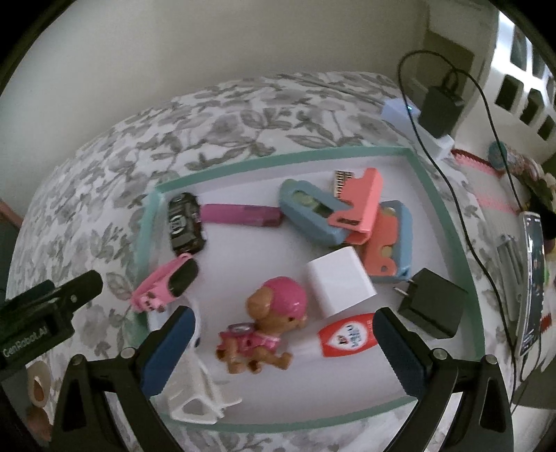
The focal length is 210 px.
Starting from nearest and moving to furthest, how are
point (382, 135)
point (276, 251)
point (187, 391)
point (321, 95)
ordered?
point (187, 391) → point (276, 251) → point (382, 135) → point (321, 95)

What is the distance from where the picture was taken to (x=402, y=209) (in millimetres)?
156

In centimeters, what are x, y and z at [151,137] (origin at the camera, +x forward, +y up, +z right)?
(30.1, 19.6, -23.8)

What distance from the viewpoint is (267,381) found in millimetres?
144

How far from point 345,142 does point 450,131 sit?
15.9 cm

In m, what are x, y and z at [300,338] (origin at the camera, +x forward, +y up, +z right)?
(0.155, -0.072, 0.014)

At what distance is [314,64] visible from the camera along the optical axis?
356mm

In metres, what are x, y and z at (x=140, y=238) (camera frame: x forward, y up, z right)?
(0.175, 0.007, -0.137)

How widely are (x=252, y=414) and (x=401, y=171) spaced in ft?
0.939

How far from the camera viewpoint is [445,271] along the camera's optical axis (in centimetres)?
16.1

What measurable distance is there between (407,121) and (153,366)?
0.354 metres

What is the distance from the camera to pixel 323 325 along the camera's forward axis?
15.8cm

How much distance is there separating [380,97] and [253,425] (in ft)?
1.574

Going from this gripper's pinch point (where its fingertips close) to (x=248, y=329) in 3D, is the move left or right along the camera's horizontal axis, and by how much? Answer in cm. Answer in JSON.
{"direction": "left", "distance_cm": 2.3}

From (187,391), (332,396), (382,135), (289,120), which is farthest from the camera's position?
(289,120)

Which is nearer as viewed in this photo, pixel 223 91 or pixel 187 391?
pixel 187 391

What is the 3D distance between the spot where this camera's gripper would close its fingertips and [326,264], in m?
0.043

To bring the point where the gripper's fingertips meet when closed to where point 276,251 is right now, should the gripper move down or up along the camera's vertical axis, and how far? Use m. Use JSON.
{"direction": "up", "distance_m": 0.031}

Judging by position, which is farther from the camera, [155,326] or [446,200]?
[446,200]

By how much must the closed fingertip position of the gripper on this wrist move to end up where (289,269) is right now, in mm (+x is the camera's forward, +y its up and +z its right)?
(50, 16, 5)

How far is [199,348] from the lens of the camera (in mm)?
159

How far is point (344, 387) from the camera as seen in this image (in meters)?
0.136

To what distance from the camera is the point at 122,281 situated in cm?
19.4

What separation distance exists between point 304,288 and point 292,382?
0.258 ft

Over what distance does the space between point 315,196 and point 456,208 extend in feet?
0.574

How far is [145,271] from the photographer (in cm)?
17.3

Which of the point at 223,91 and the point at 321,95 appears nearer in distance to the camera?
the point at 321,95
